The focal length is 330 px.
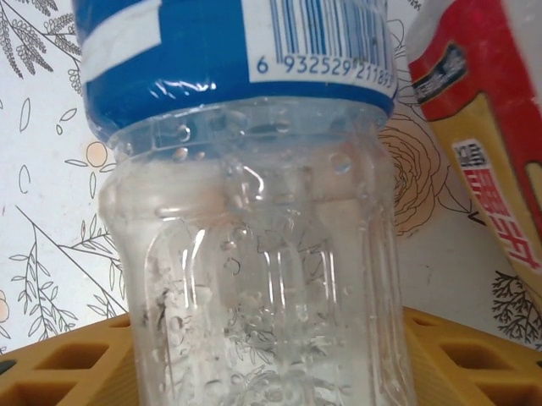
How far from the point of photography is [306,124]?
0.196 feet

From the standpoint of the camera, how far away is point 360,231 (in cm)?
6.3

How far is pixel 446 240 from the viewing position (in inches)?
3.85

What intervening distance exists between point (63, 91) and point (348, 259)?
0.121 m

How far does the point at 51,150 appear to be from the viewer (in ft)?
0.409

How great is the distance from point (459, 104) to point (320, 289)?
0.044m

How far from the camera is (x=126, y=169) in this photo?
6.3 centimetres

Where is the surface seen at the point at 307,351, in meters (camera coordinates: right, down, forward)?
(0.006, 0.027, 0.060)

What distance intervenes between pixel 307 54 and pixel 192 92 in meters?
0.020

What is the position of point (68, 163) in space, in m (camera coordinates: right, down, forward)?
(-0.076, -0.014, 0.123)

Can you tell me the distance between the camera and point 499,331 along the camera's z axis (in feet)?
0.317

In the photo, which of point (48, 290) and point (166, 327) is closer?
point (166, 327)

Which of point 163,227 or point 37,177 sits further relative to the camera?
point 37,177

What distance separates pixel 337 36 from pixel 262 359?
0.059 m

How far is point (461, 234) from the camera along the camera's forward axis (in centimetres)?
9.7

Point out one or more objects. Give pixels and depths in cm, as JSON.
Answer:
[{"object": "red-labelled bottle", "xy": [474, 127], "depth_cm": 6.2}, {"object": "blue label", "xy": [203, 72], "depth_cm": 5.4}]

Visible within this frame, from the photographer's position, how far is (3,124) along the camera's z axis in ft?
0.421
